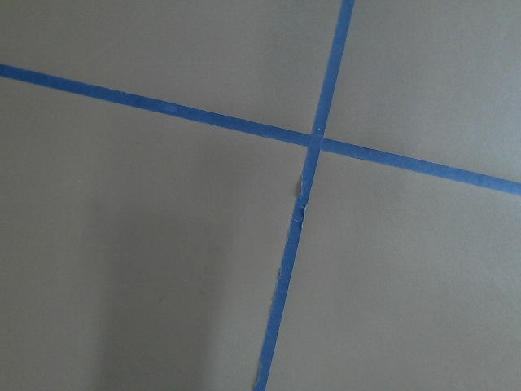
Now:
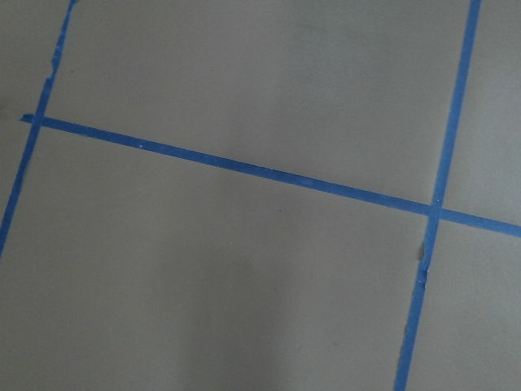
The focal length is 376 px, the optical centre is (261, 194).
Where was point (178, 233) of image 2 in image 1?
[17, 169]
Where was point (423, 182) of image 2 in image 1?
[303, 107]
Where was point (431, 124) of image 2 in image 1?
[315, 40]
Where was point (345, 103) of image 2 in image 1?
[216, 14]
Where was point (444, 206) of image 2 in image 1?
[325, 135]
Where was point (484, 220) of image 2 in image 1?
[369, 151]
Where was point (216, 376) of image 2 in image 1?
[67, 331]
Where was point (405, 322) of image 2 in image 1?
[279, 266]
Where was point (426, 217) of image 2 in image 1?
[306, 149]
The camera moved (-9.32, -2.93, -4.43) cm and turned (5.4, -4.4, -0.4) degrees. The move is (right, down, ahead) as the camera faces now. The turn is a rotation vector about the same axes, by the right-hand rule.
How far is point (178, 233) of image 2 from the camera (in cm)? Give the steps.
Match in image 1: (17, 169)
Lens distortion: small
Corrected for the turn = (17, 169) rotated by (-5.4, 4.4, 0.4) degrees = (57, 203)
Disparity in x = 57 - 178 = -121 px
Pixels from centre = 57 - 261 = -204 px
Depth = (focal length * move right - pixels from centre * move ahead) / disparity = (376 * (-9.32) - (-204) * (-4.43)) / (-121) = (-3504.32 - 903.72) / (-121) = -4408.04 / (-121) = 36.4 cm
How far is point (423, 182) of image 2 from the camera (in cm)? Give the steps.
Match in image 1: (303, 107)
Lens distortion: small
Corrected for the turn = (303, 107) rotated by (-5.4, 4.4, 0.4) degrees = (332, 143)
Disparity in x = 332 - 423 = -91 px
Pixels from centre = 332 - 261 = 71 px
Depth = (focal length * move right - pixels from centre * move ahead) / disparity = (376 * (-9.32) - 71 * (-4.43)) / (-91) = (-3504.32 - (-314.53)) / (-91) = -3189.79 / (-91) = 35.1 cm
